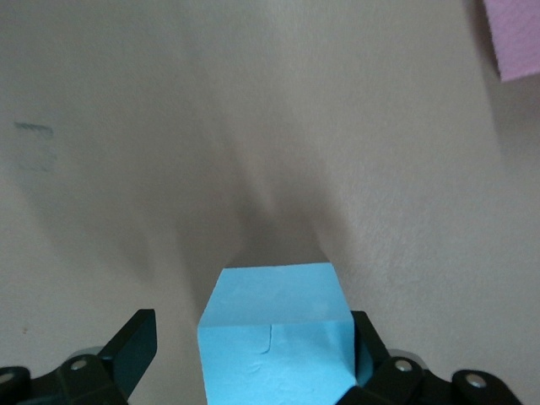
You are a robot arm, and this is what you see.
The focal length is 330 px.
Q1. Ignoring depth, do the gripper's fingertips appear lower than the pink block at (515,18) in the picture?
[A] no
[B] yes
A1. [B]

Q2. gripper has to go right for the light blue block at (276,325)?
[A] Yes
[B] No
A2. [A]

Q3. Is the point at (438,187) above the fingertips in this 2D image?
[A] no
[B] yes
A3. [B]

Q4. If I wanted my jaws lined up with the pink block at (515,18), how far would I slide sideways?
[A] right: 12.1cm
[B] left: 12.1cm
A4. [A]

